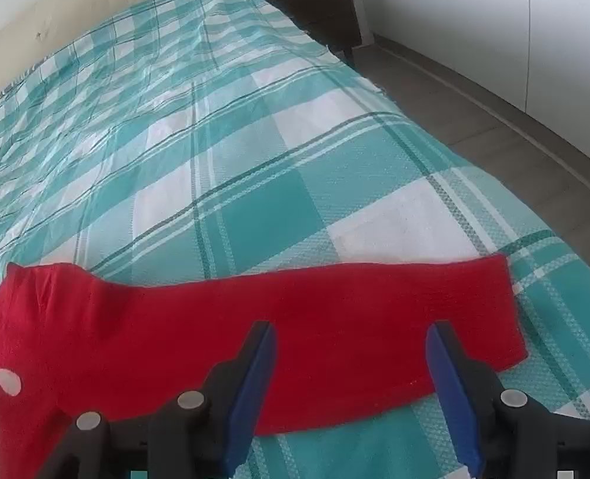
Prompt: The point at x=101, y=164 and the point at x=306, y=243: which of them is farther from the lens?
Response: the point at x=101, y=164

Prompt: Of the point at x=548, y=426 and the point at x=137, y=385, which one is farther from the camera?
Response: the point at x=137, y=385

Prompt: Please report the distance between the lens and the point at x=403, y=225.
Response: 22.4 cm

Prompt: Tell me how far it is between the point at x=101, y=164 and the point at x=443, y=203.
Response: 49.9 cm

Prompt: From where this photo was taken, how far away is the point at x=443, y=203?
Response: 22.0 cm

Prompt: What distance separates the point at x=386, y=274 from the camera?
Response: 20.9 cm

